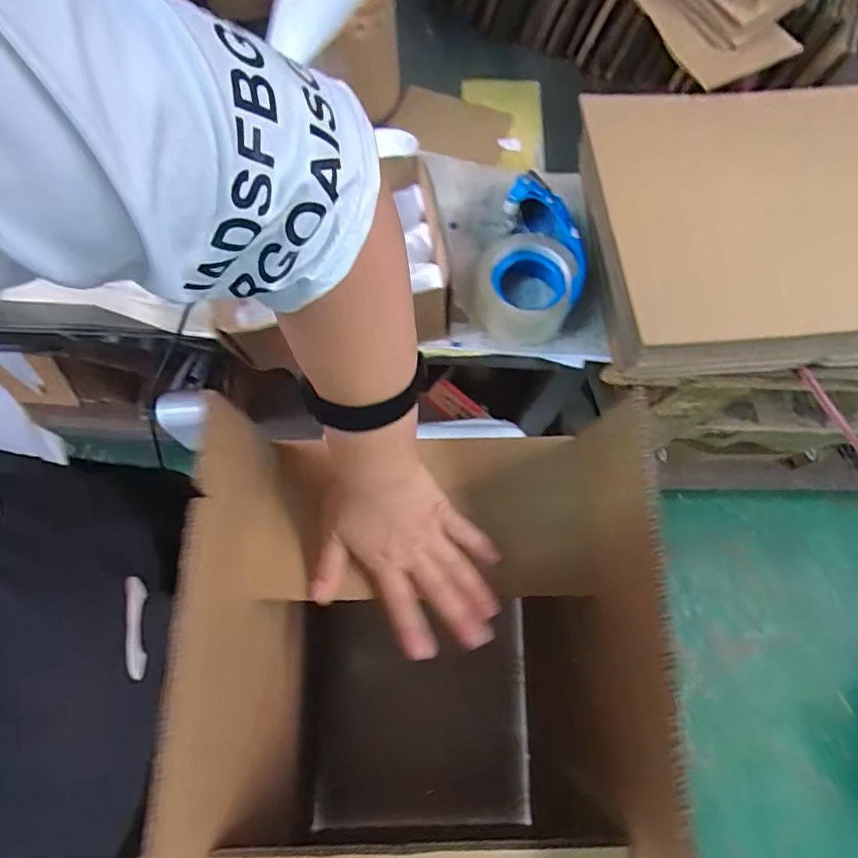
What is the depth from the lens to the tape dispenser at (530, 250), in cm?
55.1
